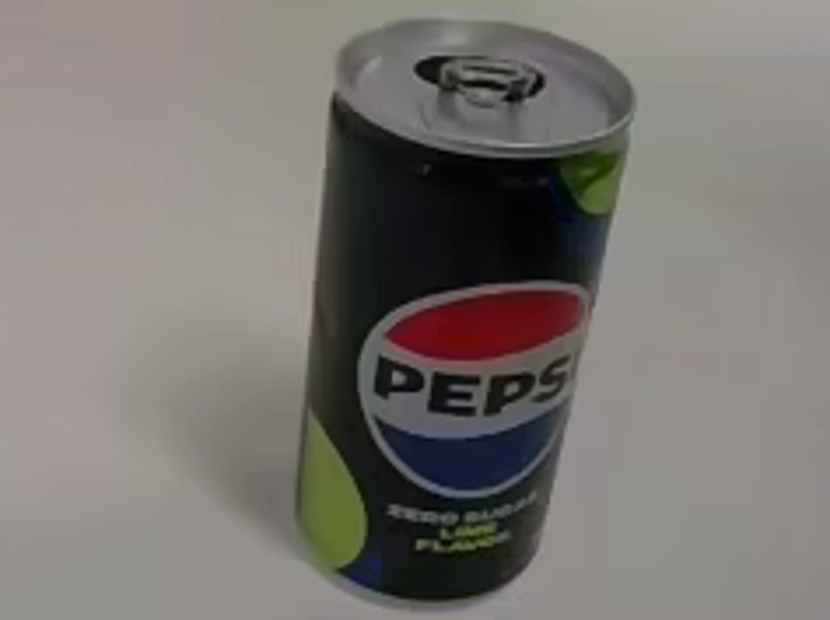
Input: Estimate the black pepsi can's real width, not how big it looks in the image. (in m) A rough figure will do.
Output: 0.05
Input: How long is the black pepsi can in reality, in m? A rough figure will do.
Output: 0.11
